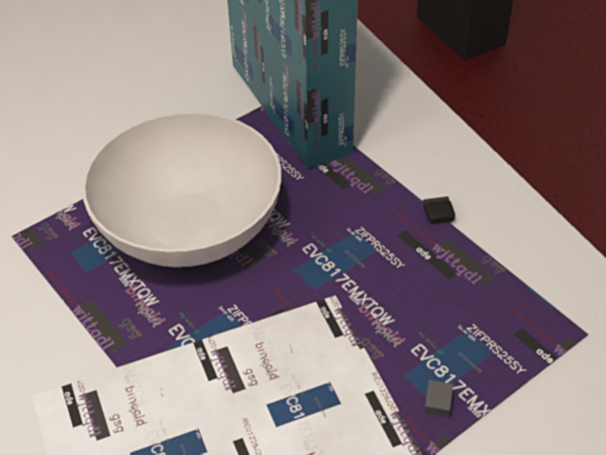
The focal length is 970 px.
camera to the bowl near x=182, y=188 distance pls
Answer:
Approx. 41.0in.
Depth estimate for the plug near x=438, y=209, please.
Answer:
Approx. 39.7in.
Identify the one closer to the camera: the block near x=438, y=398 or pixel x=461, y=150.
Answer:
The block near x=438, y=398.
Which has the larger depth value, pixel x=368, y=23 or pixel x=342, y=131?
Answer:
Pixel x=368, y=23.
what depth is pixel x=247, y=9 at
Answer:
Approx. 42.0in.
